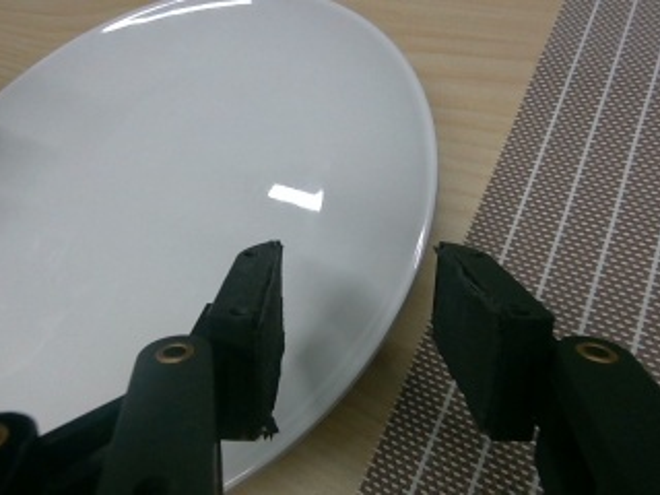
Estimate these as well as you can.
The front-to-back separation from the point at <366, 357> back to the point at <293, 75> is 0.058 m.
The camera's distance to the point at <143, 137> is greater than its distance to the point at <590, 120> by 0.037 m.
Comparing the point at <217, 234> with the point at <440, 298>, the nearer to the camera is the point at <440, 298>.
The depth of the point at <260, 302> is 0.073 m.
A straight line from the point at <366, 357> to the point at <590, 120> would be 0.115 m long.
